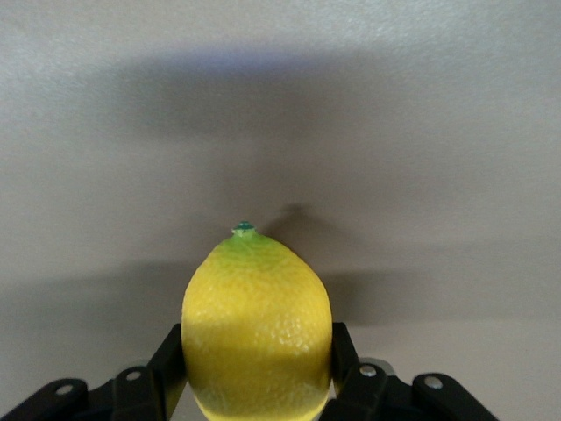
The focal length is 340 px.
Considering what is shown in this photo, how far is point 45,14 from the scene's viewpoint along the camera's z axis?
0.129m

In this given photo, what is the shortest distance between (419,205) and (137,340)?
0.172 meters

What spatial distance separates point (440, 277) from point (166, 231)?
13.3cm

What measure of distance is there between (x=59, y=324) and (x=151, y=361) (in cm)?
11.5

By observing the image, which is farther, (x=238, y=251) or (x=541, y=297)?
(x=541, y=297)

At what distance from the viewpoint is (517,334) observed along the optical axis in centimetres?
17.0

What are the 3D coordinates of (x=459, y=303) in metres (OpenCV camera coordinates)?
(0.087, 0.045, 0.166)

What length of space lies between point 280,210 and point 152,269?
7.6cm

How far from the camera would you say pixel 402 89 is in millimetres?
128

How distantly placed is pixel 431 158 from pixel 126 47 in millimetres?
129

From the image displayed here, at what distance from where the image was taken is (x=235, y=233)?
5.69 inches

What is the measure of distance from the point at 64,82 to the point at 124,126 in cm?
2.9

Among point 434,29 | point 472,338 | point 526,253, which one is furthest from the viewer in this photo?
point 472,338

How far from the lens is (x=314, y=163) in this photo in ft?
0.471

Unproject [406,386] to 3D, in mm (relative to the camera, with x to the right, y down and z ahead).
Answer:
(41, 58, 111)

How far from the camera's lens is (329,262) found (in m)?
0.163

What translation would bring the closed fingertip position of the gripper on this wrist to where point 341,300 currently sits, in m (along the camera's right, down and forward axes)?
(0.041, -0.015, 0.008)

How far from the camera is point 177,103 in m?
0.138

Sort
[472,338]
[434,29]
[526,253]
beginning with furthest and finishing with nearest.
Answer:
[472,338], [526,253], [434,29]

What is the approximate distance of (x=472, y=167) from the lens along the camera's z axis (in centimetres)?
13.8

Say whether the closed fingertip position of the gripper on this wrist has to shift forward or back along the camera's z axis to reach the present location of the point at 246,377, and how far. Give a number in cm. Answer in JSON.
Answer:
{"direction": "back", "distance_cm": 4.8}

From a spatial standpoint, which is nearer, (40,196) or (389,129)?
(389,129)

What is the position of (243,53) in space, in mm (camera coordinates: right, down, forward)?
(-15, -60, 128)

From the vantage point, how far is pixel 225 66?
131 millimetres

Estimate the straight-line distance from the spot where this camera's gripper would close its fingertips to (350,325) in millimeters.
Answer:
49

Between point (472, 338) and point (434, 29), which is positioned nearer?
point (434, 29)

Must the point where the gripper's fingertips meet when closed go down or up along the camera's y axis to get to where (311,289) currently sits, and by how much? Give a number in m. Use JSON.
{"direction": "up", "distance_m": 0.029}
